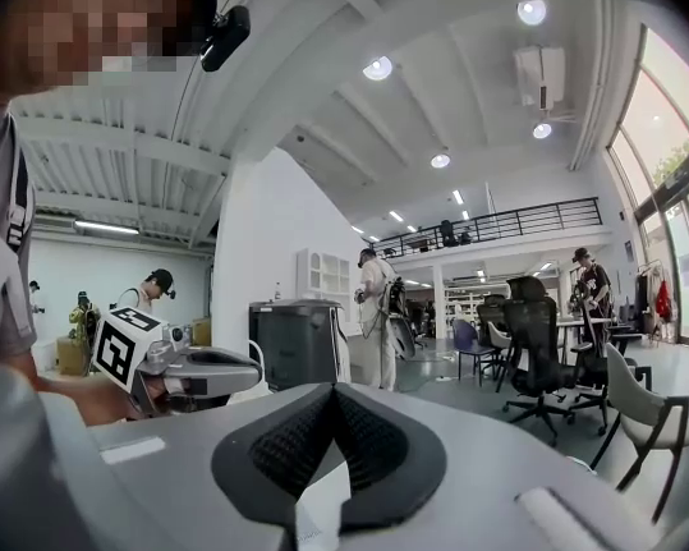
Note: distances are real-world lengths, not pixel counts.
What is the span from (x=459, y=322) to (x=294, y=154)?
20.529ft

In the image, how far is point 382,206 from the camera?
23.914 feet

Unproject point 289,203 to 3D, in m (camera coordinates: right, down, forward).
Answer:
(-0.859, -1.139, 2.897)

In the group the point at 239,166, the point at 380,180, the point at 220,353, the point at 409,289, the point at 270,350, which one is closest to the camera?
the point at 220,353

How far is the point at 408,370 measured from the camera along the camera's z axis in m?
2.789

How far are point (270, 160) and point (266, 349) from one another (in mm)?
2823

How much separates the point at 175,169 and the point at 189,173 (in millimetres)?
180

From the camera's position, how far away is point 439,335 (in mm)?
5405

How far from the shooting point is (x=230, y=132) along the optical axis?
1.439 meters

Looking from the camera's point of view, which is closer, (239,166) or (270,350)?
(270,350)

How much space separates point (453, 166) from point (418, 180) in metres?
1.293

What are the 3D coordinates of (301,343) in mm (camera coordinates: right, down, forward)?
(-293, 457, 1235)

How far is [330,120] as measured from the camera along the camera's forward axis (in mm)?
4527

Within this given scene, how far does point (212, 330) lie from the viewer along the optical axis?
1.278m

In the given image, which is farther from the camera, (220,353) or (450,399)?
(450,399)

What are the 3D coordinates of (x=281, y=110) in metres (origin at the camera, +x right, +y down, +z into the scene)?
(-0.429, -1.176, 1.104)

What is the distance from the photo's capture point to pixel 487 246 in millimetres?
4744

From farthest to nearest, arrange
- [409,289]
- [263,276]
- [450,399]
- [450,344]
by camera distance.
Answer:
[409,289] > [450,344] > [263,276] > [450,399]

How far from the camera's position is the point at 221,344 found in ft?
3.968

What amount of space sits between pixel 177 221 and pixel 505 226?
26.228 feet

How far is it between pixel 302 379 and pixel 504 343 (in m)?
2.115

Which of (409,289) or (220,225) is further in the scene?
(409,289)

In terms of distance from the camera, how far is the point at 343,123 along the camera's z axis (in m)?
4.632
